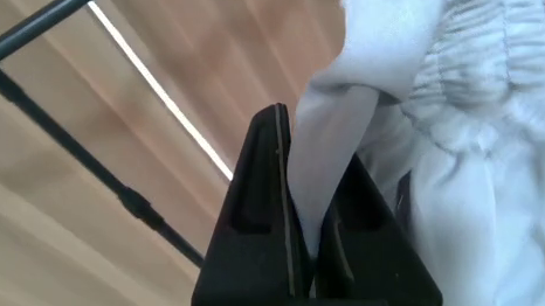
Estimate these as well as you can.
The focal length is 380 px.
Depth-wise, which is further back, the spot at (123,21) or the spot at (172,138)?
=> The spot at (172,138).
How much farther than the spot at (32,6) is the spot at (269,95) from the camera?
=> 25.6 cm.
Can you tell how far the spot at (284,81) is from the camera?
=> 89.1 cm.
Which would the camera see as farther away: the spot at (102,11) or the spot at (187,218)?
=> The spot at (187,218).
